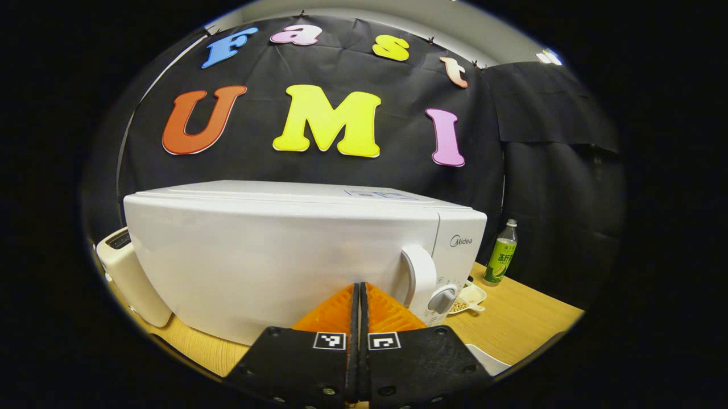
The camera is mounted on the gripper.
Input: What's the camera depth reading for pixel (x=361, y=94)?
1) 1164 millimetres
2) 531 millimetres
Output: 2) 531 millimetres
Input: I need to know which of pixel (x=347, y=221) and pixel (x=442, y=213) is farther from the camera.
1) pixel (x=347, y=221)
2) pixel (x=442, y=213)
Output: 2) pixel (x=442, y=213)
Input: How far away does pixel (x=487, y=232) sit from the point where this was shot?
1) 771 millimetres
2) 545 millimetres
Output: 1) 771 millimetres
